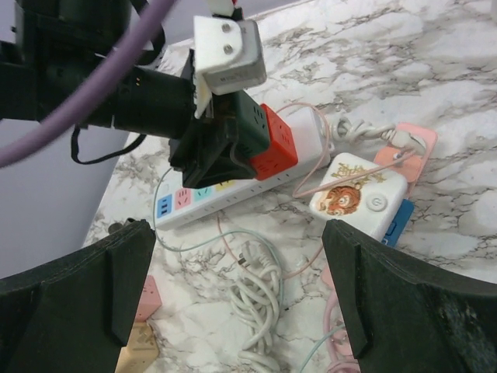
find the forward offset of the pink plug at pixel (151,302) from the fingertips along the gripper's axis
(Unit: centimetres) The pink plug at pixel (151,302): 8.6 cm.
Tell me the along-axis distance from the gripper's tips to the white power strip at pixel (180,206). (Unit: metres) Close to 0.185 m.
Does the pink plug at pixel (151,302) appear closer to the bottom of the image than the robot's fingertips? Yes.
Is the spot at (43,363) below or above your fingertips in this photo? The spot at (43,363) appears below the fingertips in the photo.
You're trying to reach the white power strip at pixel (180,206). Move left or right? That's left.
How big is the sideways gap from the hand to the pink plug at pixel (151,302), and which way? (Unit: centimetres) 14.6 cm to the left.
